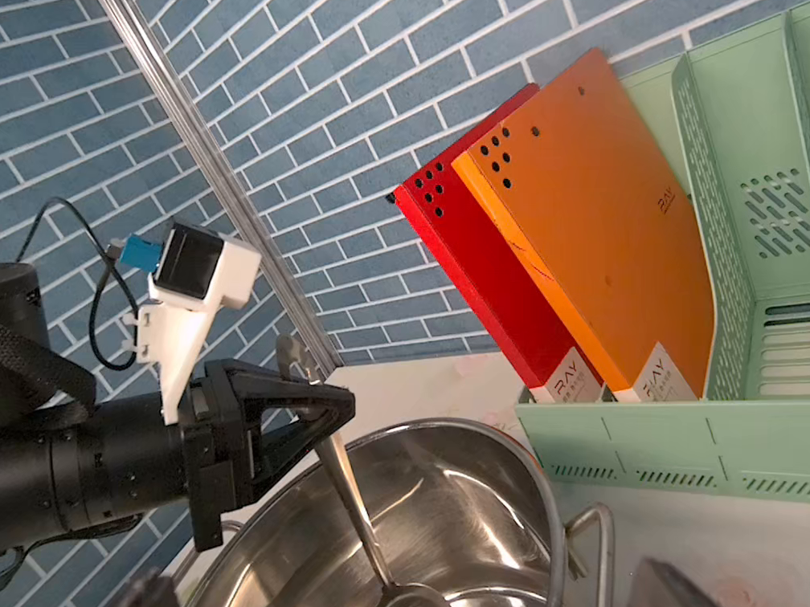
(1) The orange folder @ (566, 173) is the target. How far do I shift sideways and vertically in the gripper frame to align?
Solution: 0.139 m right, 0.034 m down
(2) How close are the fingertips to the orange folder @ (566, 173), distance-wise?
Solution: 0.390 m
